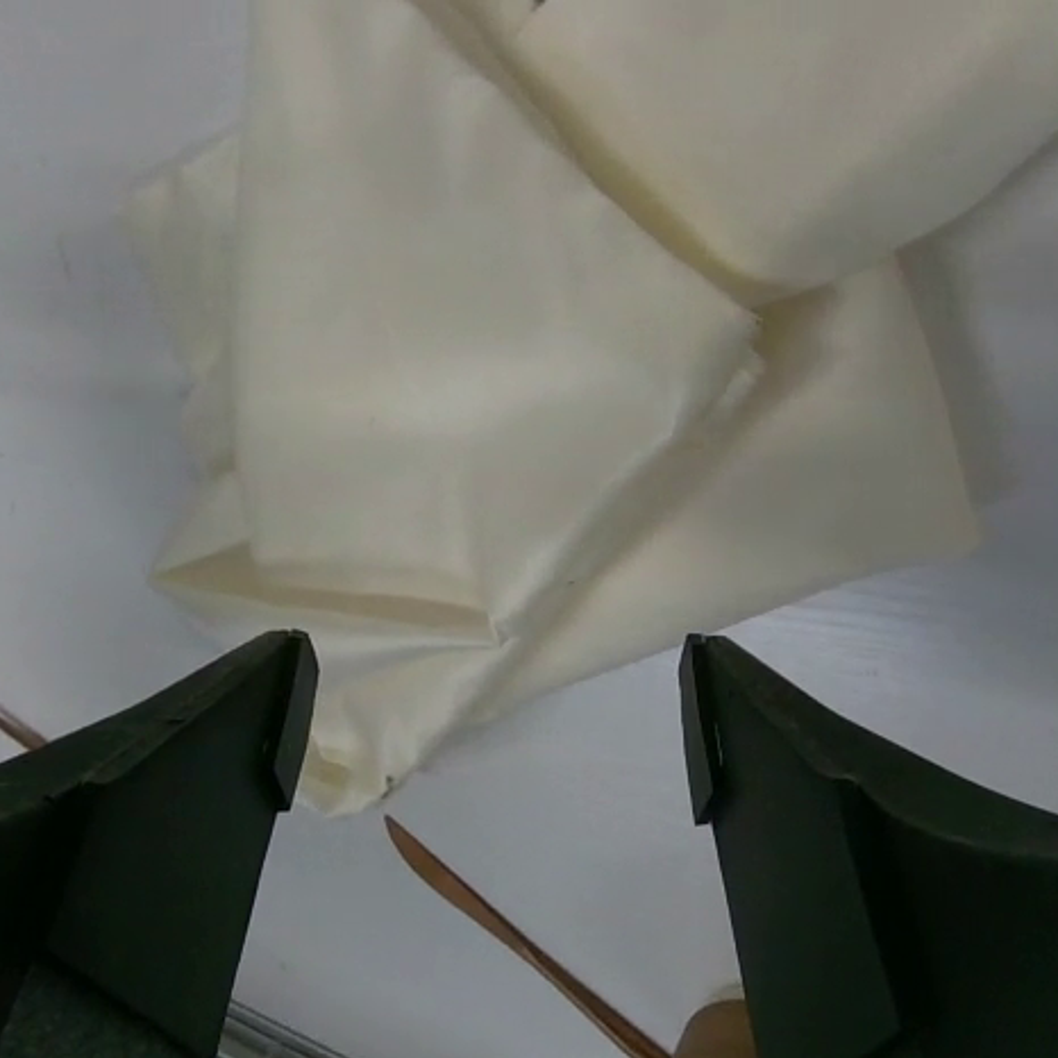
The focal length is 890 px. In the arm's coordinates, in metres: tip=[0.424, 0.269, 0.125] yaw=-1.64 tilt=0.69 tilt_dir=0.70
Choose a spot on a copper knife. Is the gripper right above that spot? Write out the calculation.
Copper knife: at (521, 950)
Spot straight below the gripper: (671, 509)
Offset right in the picture ≈ -0.059 m
Offset up in the picture ≈ -0.200 m
Picture right, in the arm's axes = (cos(yaw), sin(yaw)) = (cos(-1.64), sin(-1.64)) = (-0.069, -0.998)
Picture up, in the arm's axes = (-sin(yaw), cos(yaw)) = (0.998, -0.069)
Move = offset right * picture right + offset up * picture up = -0.059 * (-0.069, -0.998) + (-0.200) * (0.998, -0.069) = (-0.196, 0.073) m
Target = tip + move = (0.424, 0.269) + (-0.196, 0.073) = (0.228, 0.342) m
Distance to move = sqrt((-0.196)^2 + 0.073^2) = 0.209 m
Lined up (within 0.02 m)? 0.209 >= 0.02, so no
